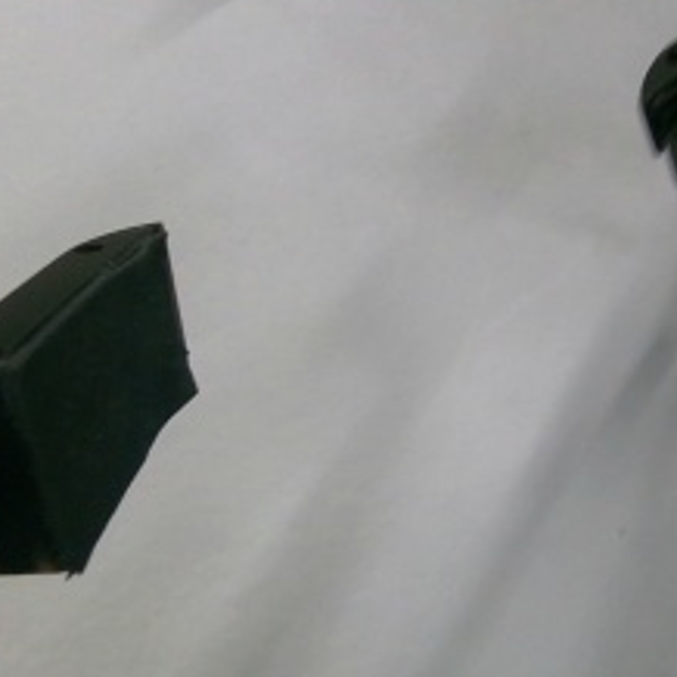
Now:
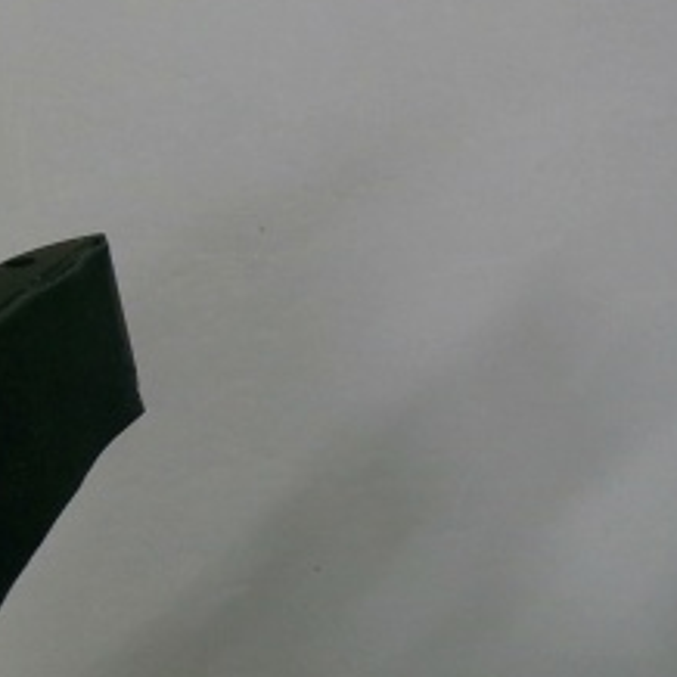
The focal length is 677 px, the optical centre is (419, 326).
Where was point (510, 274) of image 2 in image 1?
out of view
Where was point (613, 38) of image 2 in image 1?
[186, 471]
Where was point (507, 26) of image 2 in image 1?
hidden
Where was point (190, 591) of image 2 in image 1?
out of view
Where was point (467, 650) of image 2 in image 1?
out of view
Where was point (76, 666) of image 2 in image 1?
out of view
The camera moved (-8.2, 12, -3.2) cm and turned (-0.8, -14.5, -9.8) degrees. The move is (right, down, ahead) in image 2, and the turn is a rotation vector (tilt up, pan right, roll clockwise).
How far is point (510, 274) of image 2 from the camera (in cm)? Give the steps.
In image 1: out of view, so can't triangulate
Estimated depth ≈ 17.6 cm
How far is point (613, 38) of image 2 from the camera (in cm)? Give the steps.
In image 1: (186, 471)
Lens distortion: small
With the camera's turn undone = (186, 471) rotated by (0.8, 14.5, 9.8) degrees = (347, 428)
Disparity in y = 428 - 38 = 390 px
Pixels from centre = 428 - 326 = 102 px
Depth = (focal length · move down - pixels from centre · move ahead) / disparity = (677 · 12 - 102 · (-3.2)) / 390 = (8124 - (-326.4)) / 390 = 8450.4 / 390 = 21.7 cm
